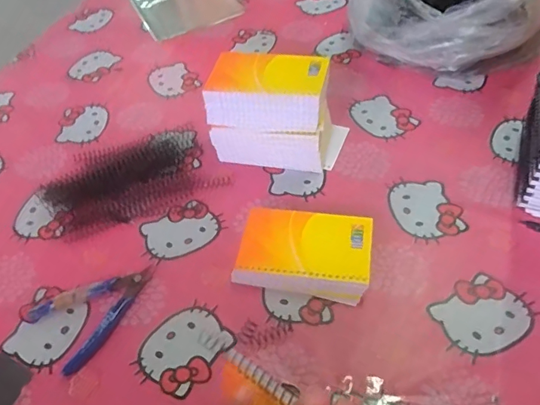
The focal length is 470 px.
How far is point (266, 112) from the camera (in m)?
0.51
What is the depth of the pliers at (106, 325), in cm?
46.2
